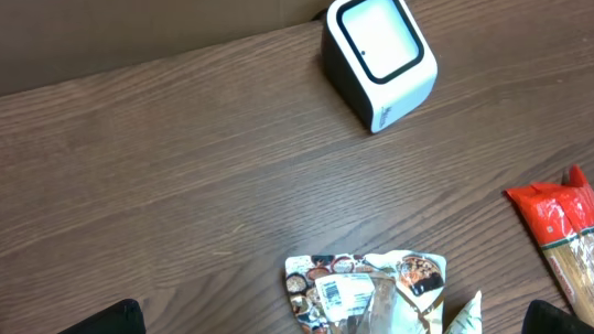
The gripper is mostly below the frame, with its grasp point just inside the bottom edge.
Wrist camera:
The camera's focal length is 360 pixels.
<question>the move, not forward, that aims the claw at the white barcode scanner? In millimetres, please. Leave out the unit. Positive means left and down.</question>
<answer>[-48, -42]</answer>
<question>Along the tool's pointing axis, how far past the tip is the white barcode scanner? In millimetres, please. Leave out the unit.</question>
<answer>304</answer>
